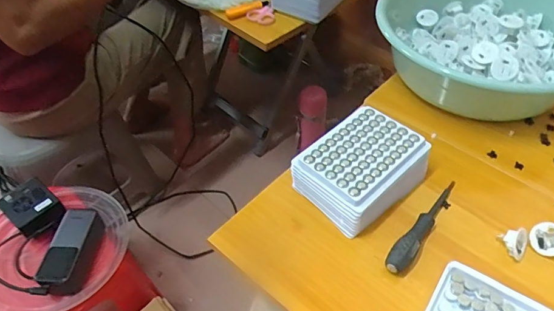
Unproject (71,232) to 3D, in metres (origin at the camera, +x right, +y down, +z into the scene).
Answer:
(-0.295, 0.111, 0.615)

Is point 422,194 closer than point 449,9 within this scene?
Yes

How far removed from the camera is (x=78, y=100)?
0.666 m

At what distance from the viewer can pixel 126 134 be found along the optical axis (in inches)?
33.01

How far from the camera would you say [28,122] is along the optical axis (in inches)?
24.65

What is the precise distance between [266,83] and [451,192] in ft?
3.249

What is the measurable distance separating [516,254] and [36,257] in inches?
24.60

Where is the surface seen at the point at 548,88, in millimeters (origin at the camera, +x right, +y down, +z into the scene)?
(330, -81, 517)

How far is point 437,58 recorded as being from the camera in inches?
22.64

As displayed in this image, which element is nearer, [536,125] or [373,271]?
[373,271]

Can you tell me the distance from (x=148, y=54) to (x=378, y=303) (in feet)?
2.004

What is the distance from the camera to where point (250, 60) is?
1.272m

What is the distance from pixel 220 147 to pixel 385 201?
70.1 centimetres

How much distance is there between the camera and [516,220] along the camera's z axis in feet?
1.500

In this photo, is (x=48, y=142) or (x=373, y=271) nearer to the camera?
(x=373, y=271)

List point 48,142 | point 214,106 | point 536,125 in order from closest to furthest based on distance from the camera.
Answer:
1. point 536,125
2. point 48,142
3. point 214,106

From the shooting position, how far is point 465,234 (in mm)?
450

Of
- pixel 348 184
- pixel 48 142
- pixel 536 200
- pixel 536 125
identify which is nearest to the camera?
pixel 348 184

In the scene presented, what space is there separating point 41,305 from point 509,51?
0.707 meters

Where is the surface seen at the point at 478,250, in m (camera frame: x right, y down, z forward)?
(0.209, 0.099, 0.441)

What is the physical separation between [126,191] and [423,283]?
26.38 inches

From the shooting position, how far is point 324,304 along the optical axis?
416mm

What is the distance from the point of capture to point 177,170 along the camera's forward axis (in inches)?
39.43
